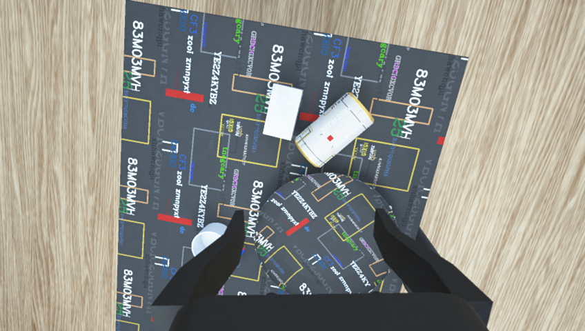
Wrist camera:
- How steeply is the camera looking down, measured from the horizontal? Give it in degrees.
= 75
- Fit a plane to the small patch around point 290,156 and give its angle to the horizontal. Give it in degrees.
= 0
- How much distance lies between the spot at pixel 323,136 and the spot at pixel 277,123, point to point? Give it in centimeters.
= 8.0
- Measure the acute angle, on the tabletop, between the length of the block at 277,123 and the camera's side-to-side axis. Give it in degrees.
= 77
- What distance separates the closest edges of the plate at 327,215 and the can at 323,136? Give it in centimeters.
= 1.3
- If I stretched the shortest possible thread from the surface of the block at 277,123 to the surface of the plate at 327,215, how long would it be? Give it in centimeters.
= 6.9
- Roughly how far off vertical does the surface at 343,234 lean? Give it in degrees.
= 90
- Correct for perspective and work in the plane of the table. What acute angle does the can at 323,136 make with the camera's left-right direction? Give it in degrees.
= 42
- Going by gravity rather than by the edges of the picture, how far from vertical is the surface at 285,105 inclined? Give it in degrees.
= 90
